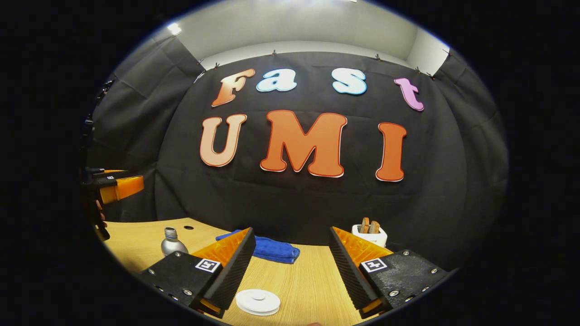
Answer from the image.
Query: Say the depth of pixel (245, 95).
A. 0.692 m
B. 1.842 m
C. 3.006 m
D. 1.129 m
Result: A
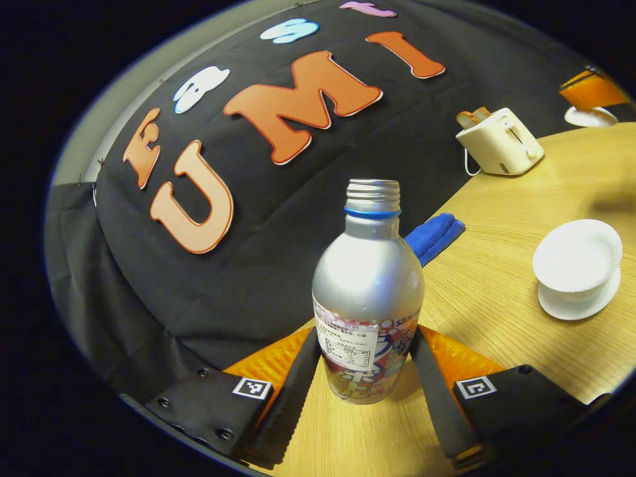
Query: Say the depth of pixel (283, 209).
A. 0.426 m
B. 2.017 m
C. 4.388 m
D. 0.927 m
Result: A
